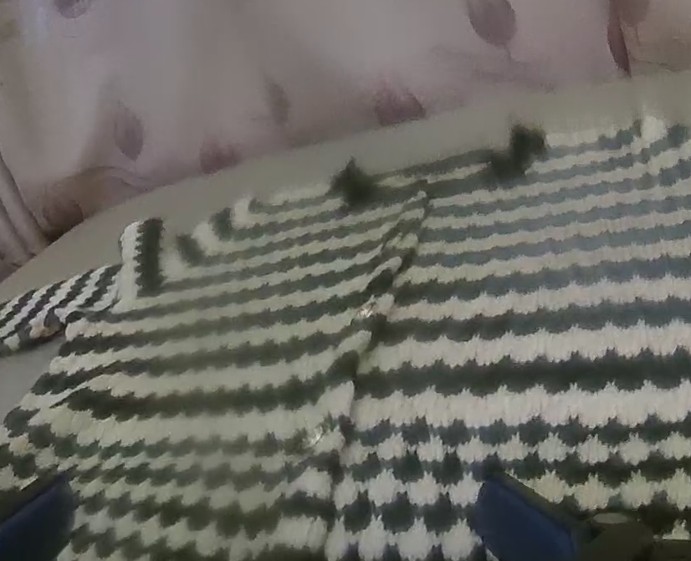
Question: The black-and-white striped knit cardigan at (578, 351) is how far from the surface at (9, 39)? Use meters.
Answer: approx 0.840 meters

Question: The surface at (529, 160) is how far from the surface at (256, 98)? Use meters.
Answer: approx 0.432 meters

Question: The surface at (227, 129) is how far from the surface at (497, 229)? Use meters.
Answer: approx 0.524 meters

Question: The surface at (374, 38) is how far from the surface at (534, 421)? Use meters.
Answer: approx 0.566 meters

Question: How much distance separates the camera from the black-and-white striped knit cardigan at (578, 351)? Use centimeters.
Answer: 24.1 centimeters from the camera.

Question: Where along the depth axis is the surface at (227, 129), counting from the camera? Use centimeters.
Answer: 79.7 centimeters or so.

